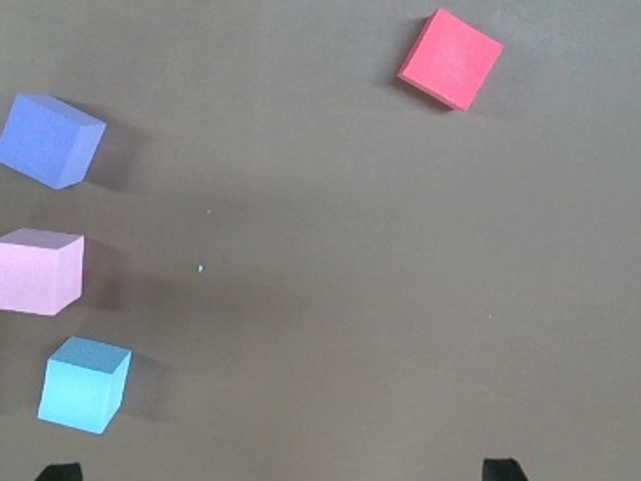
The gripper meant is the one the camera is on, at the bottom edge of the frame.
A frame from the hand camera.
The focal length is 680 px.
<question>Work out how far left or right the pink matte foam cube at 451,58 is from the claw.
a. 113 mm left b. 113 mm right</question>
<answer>b. 113 mm right</answer>
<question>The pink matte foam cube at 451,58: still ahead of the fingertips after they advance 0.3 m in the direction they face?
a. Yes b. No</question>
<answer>a. Yes</answer>
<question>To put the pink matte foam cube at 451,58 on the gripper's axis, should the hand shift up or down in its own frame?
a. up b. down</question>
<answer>a. up</answer>
